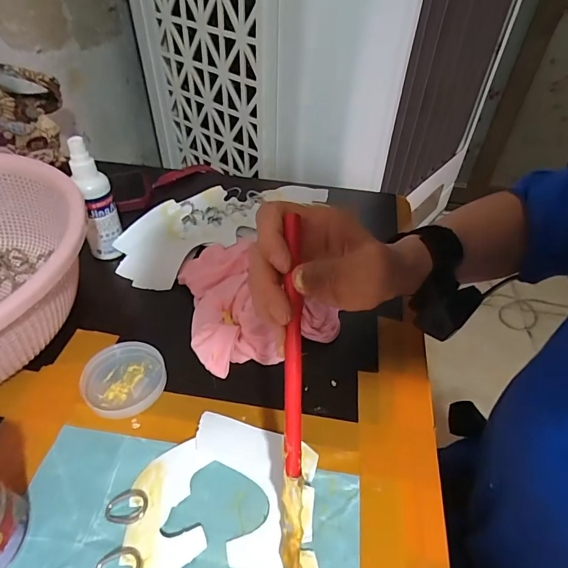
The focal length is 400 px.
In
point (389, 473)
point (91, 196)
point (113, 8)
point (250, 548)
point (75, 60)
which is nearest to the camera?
point (250, 548)

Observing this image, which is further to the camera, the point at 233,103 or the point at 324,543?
the point at 233,103

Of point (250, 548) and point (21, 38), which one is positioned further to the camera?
point (21, 38)

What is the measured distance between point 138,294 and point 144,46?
635 mm

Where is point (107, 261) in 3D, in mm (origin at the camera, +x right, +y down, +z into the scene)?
(-199, -26, 449)

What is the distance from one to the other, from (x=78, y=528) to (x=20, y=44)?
0.697 metres

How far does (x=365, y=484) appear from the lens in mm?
285

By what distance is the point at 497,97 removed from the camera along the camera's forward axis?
50.98 inches

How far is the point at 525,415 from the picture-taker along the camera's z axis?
0.258m

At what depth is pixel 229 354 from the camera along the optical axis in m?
0.349

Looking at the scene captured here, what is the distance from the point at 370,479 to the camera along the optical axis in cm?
28.8

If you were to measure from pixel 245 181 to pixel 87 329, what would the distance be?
12.05 inches

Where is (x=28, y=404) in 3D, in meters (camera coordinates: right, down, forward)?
(-0.208, 0.098, 0.324)

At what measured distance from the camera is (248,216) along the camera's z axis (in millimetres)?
480

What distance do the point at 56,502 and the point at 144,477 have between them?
60 millimetres

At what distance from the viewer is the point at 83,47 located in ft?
2.537

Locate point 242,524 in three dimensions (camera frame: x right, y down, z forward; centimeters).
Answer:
(-2.7, 16.0, 26.6)

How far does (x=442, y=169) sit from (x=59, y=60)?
0.874m

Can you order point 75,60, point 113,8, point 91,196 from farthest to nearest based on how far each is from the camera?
point 113,8, point 75,60, point 91,196

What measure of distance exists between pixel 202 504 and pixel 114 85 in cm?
90.6

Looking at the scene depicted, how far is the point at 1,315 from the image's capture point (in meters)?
0.269

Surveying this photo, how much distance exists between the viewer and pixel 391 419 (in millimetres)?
321

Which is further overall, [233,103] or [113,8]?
[113,8]
